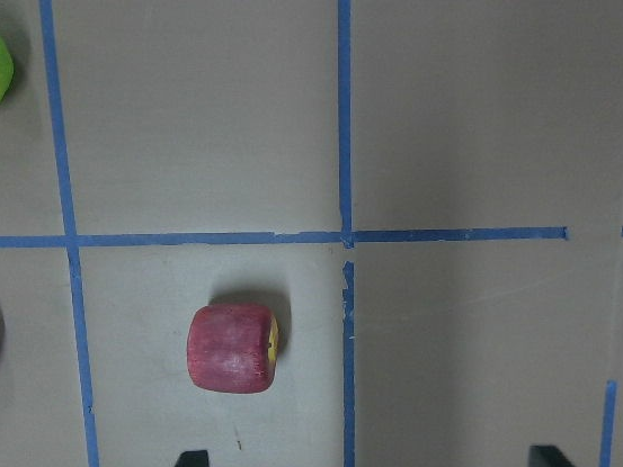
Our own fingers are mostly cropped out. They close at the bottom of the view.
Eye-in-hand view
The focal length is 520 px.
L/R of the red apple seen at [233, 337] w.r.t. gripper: Left
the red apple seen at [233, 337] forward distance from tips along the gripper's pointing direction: 248 millimetres
